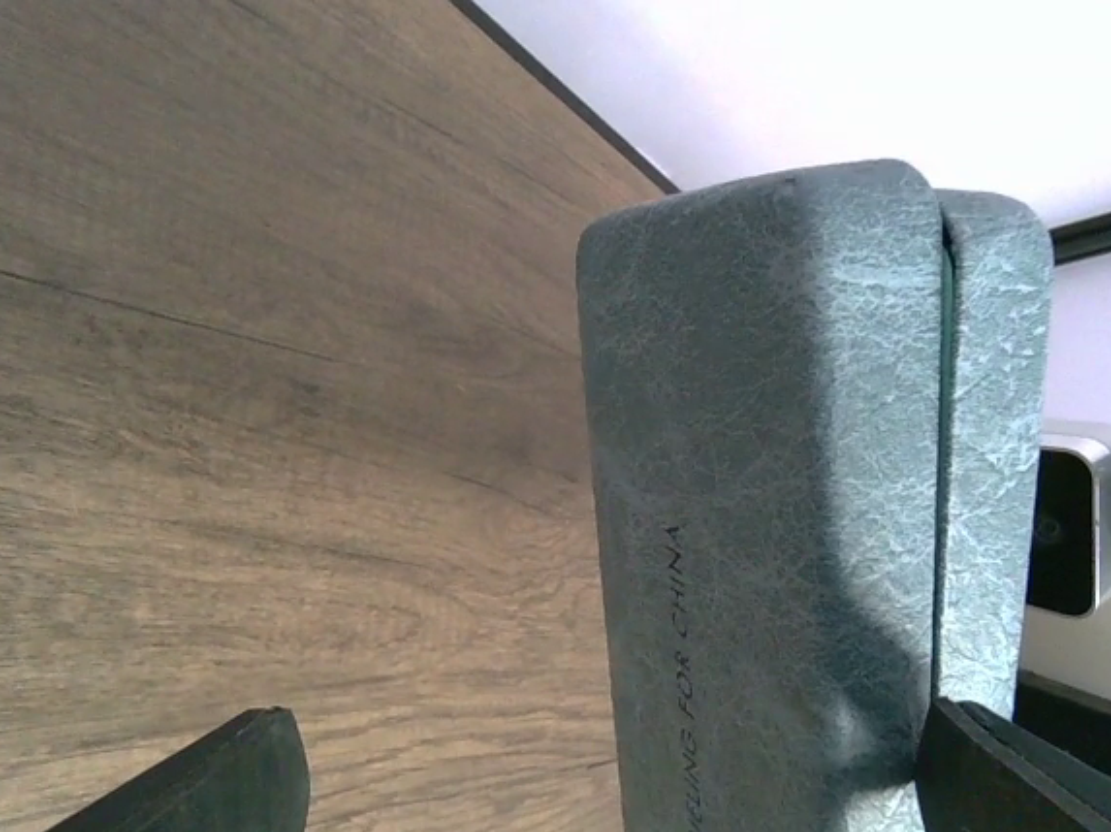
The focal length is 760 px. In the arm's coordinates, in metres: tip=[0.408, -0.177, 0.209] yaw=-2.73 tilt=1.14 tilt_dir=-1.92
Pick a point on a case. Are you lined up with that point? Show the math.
Case: at (793, 544)
Going straight down, the gripper lands at: (2, 723)
Offset right in the image ≈ 0.001 m
Offset up in the image ≈ 0.023 m
Image right, in the arm's axes = (cos(yaw), sin(yaw)) = (cos(-2.73), sin(-2.73)) = (-0.916, -0.400)
Image up, in the arm's axes = (-sin(yaw), cos(yaw)) = (0.400, -0.916)
Move = offset right × image right + offset up × image up = 0.001 × (-0.916, -0.400) + 0.023 × (0.400, -0.916) = (0.008, -0.021) m
Goal = tip + move = (0.408, -0.177) + (0.008, -0.021) = (0.416, -0.198) m
Distance to move = √(0.008² + (-0.021)²) = 0.022 m
Lined up (within 0.02 m)? 0.022 ≥ 0.02, so no
